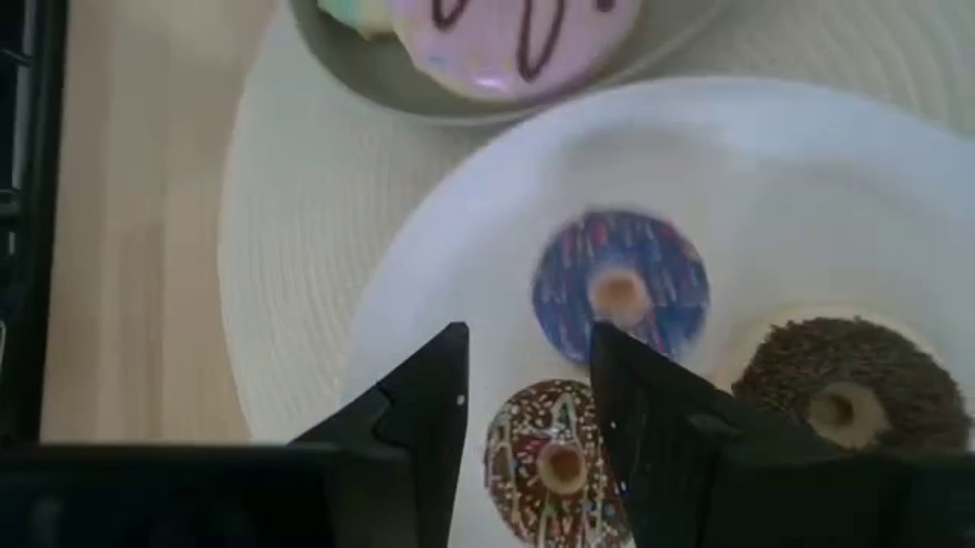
Question: Suppose each object is pasted where the other one was. Is the brown sprinkled mini donut at pixel column 555, row 466 now to the right or left of the dark chocolate mini donut at pixel column 831, row 399?
Answer: right

Question: If the image were rotated by two quarter turns, would the dark chocolate mini donut at pixel column 831, row 399 sit on the left or right?
Answer: left

